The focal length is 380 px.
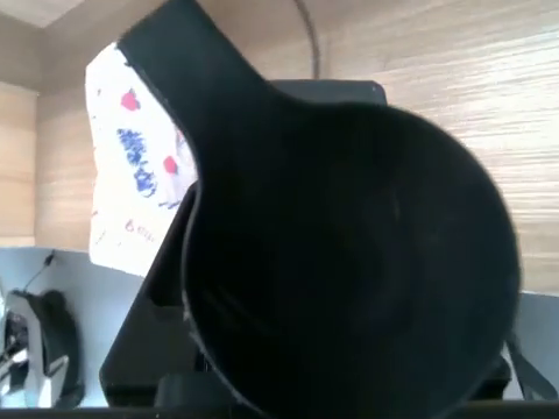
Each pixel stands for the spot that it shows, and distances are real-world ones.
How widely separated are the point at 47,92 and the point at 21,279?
2003mm

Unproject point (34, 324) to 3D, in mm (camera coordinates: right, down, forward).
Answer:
(-1253, 588, 1813)

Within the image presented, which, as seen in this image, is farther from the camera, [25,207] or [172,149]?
[25,207]

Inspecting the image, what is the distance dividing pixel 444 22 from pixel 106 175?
0.421 m

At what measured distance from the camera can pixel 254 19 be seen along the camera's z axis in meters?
0.479

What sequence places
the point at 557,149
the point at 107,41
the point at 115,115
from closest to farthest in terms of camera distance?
the point at 557,149 < the point at 115,115 < the point at 107,41

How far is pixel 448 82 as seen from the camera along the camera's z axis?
359 mm

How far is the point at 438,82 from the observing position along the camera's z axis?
0.363 m

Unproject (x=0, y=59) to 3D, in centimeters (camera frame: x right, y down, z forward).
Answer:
(-55.4, -29.8, 69.4)

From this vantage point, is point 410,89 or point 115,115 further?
point 115,115

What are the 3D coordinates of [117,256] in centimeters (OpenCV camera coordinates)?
(-20.5, 5.9, 46.1)

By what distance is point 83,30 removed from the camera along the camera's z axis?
69.0cm

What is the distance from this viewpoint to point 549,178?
0.320 metres

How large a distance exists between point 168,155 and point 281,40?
21.8 centimetres

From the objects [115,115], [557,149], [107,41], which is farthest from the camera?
[107,41]

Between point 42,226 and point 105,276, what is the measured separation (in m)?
1.133

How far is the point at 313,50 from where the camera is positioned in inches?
16.93

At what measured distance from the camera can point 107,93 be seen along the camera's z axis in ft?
1.583

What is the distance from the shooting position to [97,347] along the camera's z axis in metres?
1.792

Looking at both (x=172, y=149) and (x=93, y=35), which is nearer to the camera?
(x=172, y=149)

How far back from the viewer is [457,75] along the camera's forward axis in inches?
14.00

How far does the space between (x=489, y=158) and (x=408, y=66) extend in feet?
0.378

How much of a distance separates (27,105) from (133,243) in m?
0.510
